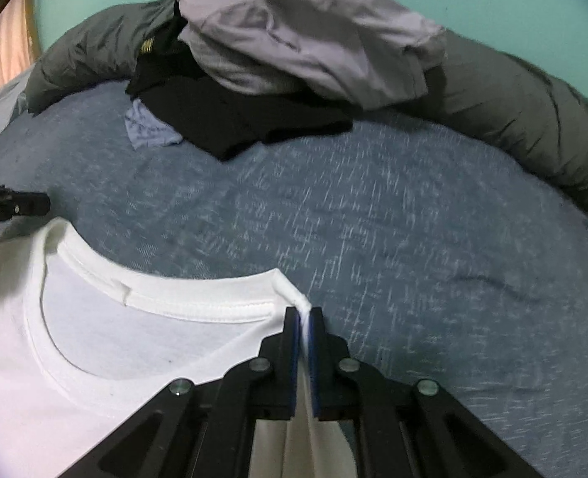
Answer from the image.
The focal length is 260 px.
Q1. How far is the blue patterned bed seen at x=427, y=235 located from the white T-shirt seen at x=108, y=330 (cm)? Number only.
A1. 22.5

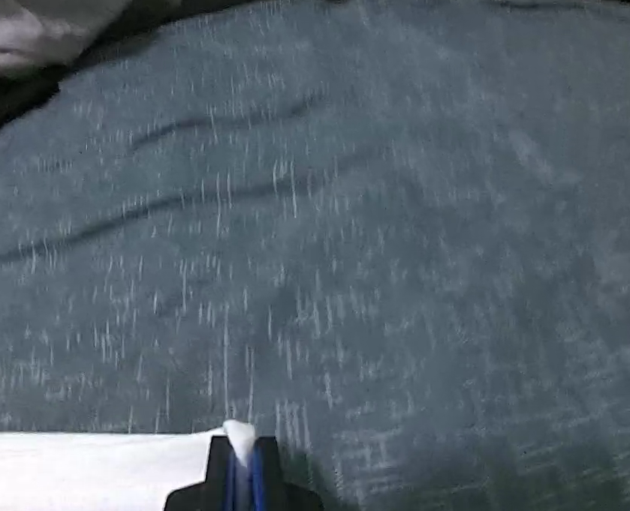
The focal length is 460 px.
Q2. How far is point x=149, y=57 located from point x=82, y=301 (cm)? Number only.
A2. 31.4

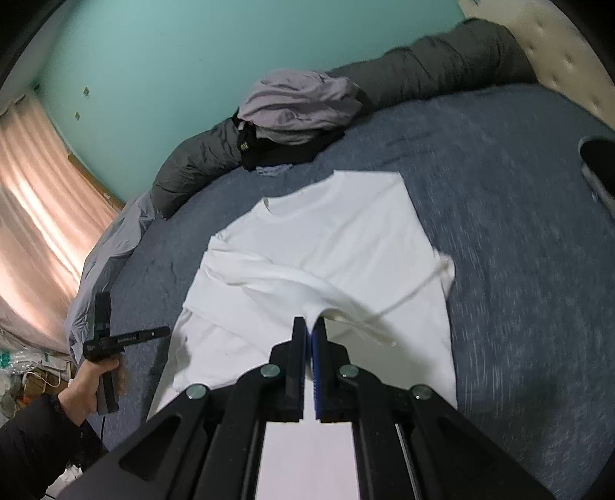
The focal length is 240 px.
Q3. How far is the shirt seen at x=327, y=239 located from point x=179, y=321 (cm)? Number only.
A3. 34.6

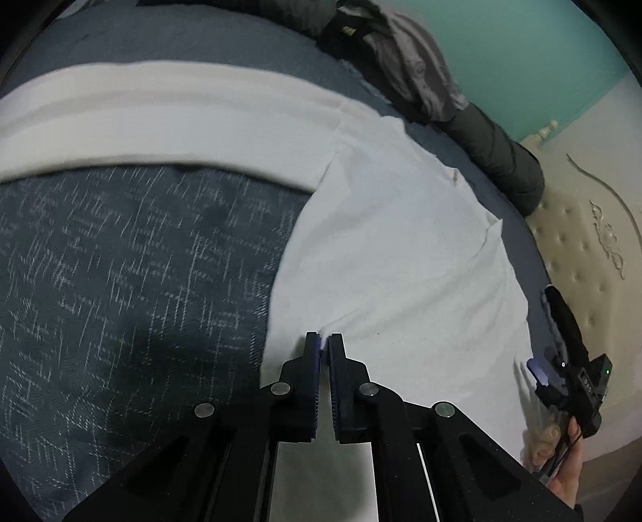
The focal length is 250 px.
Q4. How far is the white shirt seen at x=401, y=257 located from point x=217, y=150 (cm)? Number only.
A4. 15.7

